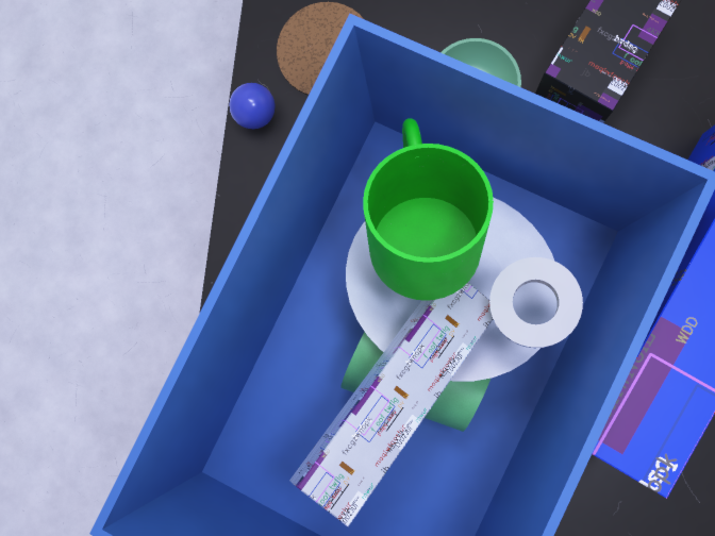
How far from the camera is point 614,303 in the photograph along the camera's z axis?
1.826 ft

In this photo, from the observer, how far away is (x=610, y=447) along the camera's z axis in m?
0.482

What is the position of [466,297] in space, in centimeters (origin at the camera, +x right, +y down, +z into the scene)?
(8.0, 2.1, 54.5)

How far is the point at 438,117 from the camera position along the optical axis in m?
0.604

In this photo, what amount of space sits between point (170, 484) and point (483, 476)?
273 millimetres

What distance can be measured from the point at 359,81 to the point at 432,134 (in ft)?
0.353

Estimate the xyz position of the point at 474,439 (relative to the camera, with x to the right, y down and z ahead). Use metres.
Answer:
(0.105, 0.155, 0.673)

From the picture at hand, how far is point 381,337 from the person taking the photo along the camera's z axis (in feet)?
1.924

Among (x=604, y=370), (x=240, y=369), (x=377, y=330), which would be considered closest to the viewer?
(x=604, y=370)

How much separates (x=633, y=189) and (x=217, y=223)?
378 millimetres

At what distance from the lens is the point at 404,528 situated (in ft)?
2.199

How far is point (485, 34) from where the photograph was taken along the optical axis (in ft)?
2.340

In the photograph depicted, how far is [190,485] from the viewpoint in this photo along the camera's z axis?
0.640 metres

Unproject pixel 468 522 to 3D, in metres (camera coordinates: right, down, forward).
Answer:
(0.099, 0.228, 0.666)

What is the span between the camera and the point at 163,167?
145.5cm

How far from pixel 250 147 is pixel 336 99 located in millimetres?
202

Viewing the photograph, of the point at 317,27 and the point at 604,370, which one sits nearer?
the point at 604,370

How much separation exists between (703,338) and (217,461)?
0.432 meters

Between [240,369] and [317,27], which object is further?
[317,27]

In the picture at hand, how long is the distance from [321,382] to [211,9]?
1.037 metres

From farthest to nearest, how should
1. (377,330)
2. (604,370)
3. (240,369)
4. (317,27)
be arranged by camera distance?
(317,27) → (240,369) → (377,330) → (604,370)

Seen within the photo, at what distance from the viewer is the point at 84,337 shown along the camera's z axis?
1.434 meters
